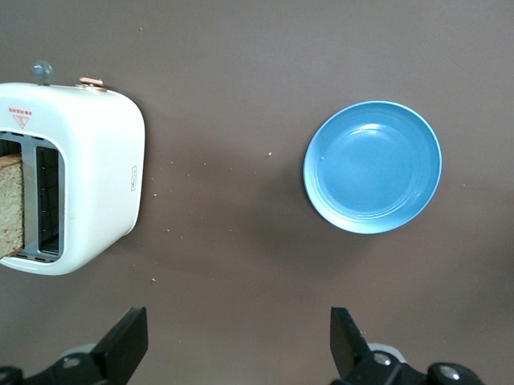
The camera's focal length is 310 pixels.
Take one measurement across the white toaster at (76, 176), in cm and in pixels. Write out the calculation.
Physical size ≈ 15.6 cm
Edges: (22, 176), (141, 176)
Size in pixels = 141 - 22 = 119 px
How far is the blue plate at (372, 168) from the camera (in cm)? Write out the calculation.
Physical size ≈ 19.7 cm
Edges: (323, 216), (422, 118)
Size in pixels = sqrt((422 - 323)^2 + (216 - 118)^2) = 139 px
Distance = focal length * physical size / size in pixels = 310 * 19.7 / 139 = 43.9 cm
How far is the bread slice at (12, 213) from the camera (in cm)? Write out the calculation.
Physical size ≈ 11.3 cm
Edges: (12, 155), (12, 253)
Size in pixels = 253 - 155 = 98 px
Distance = focal length * physical size / size in pixels = 310 * 11.3 / 98 = 35.7 cm
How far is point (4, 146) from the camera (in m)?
0.346
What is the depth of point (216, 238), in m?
0.525
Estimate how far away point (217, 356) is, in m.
0.591
